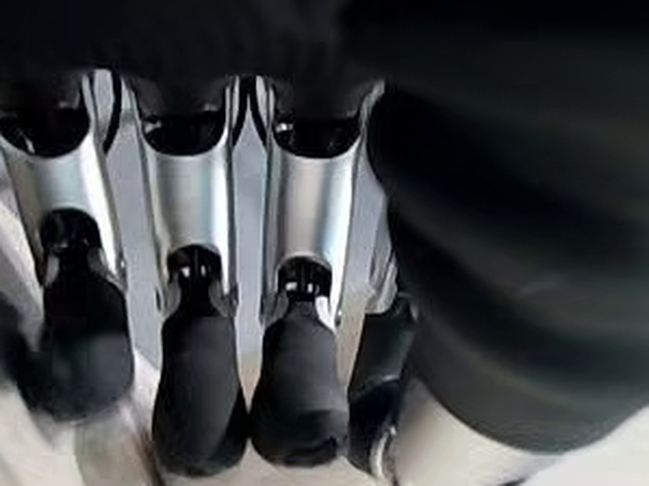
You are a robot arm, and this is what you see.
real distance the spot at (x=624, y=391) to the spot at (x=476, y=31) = 4 cm
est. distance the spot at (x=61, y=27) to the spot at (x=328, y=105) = 5 cm
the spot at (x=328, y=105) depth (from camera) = 12 cm
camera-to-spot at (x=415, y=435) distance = 10 cm
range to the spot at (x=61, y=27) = 8 cm
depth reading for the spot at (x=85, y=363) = 12 cm
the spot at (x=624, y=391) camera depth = 7 cm
